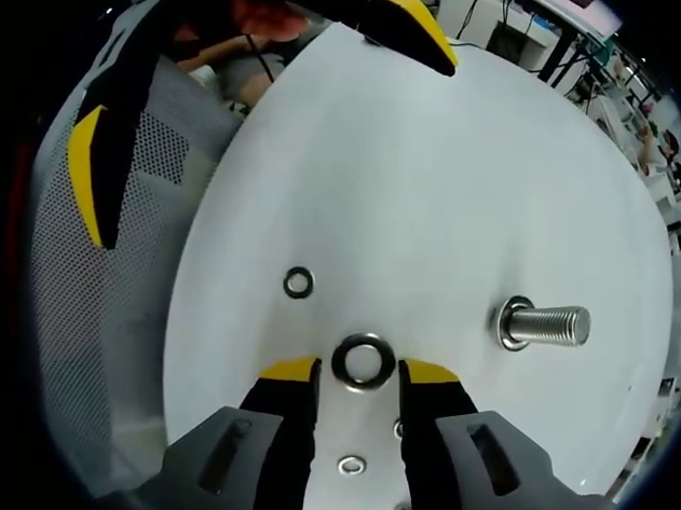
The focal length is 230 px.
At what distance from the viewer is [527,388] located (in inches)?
4.14

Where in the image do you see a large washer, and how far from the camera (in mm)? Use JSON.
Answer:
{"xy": [364, 362], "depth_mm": 122}

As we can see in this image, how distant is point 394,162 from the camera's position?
0.494 ft

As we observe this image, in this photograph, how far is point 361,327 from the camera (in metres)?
0.128

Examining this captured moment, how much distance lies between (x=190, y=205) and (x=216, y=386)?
0.477ft

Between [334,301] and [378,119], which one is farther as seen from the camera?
[378,119]

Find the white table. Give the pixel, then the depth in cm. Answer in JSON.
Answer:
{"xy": [427, 192], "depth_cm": 14.4}

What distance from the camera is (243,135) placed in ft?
0.554

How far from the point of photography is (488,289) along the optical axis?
4.96 inches

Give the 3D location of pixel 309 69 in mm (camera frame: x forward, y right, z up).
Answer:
(188, -37, 203)

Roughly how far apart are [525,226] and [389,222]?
0.111m

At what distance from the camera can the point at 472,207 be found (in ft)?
0.457

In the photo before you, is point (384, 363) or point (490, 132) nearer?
point (384, 363)

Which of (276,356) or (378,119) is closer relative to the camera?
(276,356)

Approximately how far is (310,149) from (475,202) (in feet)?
0.416

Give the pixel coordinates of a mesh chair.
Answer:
(138, 215)

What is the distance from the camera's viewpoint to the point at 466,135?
0.506ft

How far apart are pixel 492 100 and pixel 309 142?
0.207 m

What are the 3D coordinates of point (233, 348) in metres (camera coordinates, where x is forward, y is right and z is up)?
(0.129, -0.071, -0.061)

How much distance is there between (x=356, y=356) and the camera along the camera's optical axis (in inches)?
4.87
